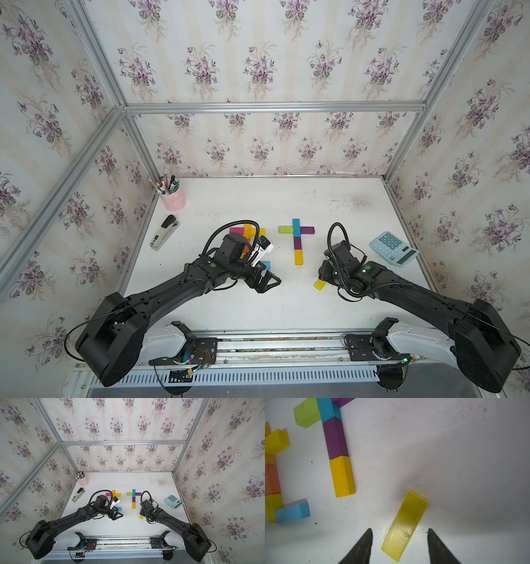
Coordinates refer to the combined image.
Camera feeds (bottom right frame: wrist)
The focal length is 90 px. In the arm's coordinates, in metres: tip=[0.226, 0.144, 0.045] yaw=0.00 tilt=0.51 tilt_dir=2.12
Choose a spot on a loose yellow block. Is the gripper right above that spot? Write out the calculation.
Loose yellow block: at (412, 509)
Spot straight below the gripper: (404, 521)
Offset right in the image ≈ 0.011 m
Offset up in the image ≈ 0.014 m
Image right, in the arm's axes = (cos(yaw), sin(yaw)) = (cos(0.00), sin(0.00)) = (1.000, 0.000)
Image up, in the arm's axes = (-sin(yaw), cos(yaw)) = (0.000, 1.000)
Move = offset right × image right + offset up × image up = 0.011 × (1.000, 0.000) + 0.014 × (0.000, 1.000) = (0.011, 0.014) m
Target = tip + move = (0.226, 0.144) + (0.011, 0.014) = (0.237, 0.158) m
Distance to move = √(0.011² + 0.014²) = 0.018 m
Lined up (within 0.02 m)? 0.018 < 0.02, so yes
